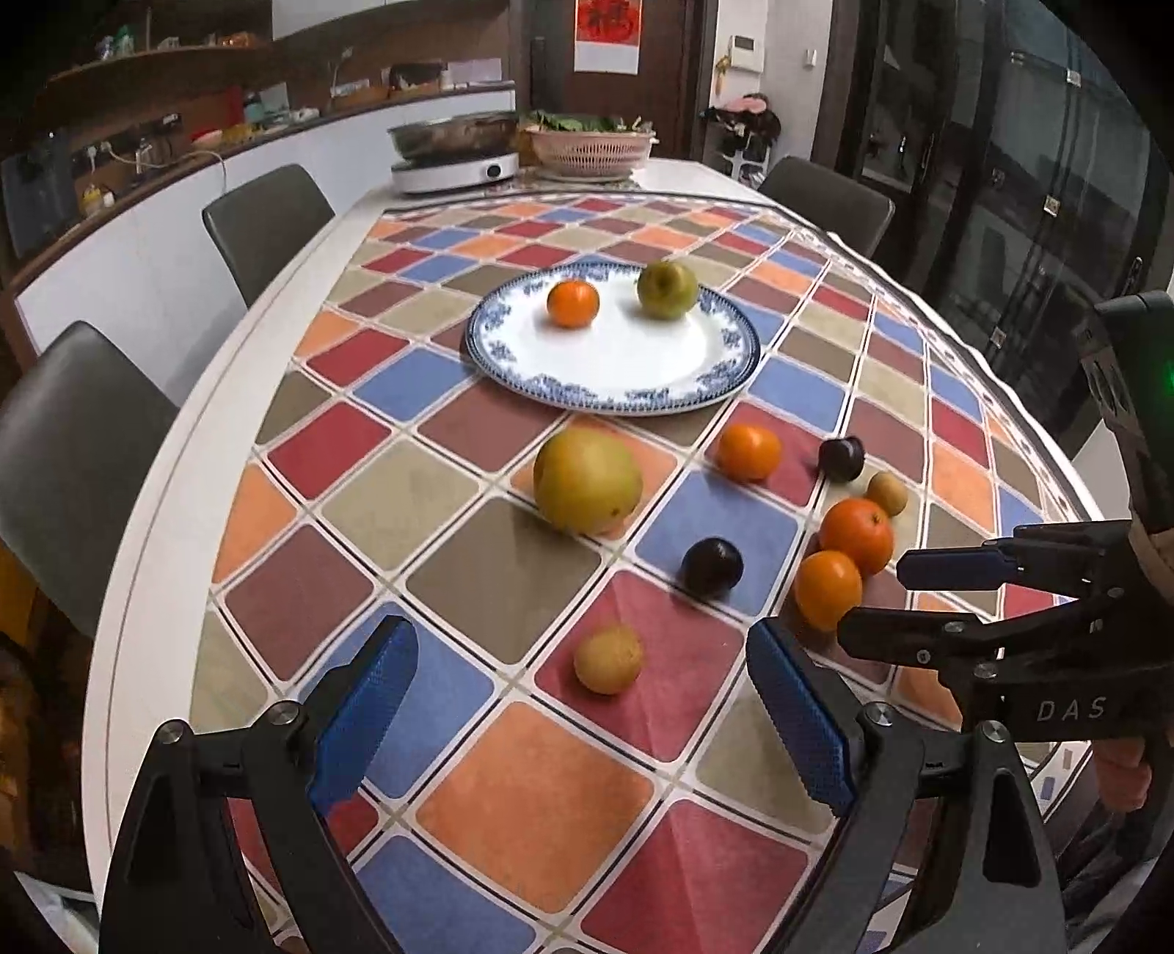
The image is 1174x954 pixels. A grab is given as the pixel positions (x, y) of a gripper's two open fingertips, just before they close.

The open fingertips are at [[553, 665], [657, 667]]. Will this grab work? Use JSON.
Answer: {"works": true}

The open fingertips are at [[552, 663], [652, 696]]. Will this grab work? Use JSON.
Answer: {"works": true}

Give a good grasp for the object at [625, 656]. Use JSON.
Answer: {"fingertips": [[548, 652], [664, 680]]}

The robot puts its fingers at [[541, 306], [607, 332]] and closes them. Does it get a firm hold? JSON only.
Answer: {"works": true}

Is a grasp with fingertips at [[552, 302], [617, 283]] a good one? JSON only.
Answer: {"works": false, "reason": "misses"}

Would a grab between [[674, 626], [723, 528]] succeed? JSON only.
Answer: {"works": true}

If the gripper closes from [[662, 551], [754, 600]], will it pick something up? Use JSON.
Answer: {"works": true}

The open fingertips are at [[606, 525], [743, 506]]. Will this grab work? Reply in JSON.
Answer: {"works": false, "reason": "finger_hits_object"}

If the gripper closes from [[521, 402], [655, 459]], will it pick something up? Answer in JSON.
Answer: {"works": false, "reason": "misses"}

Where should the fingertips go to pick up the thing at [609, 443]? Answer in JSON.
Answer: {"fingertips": [[511, 507], [657, 486]]}

